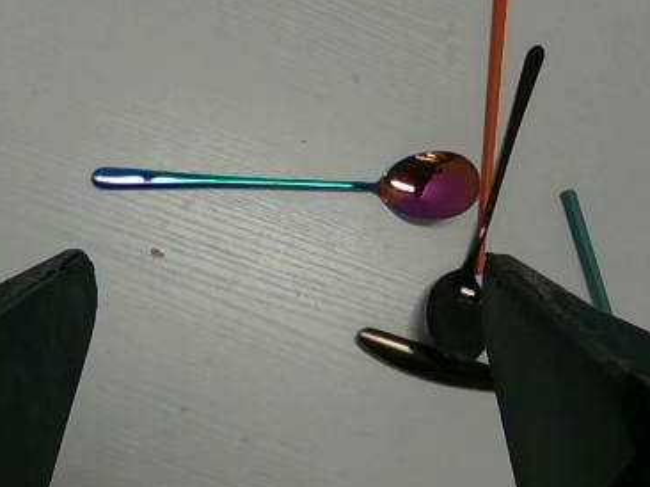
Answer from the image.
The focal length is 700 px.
Give the distance from the end effector fingertips to the black spoon near (455, 297). 25.1 centimeters
Is the teal chopstick near (569, 199) right of the gripper or left of it? right
How far must the end effector move forward until its tips are level with the teal chopstick near (569, 199)? 18.4 centimeters
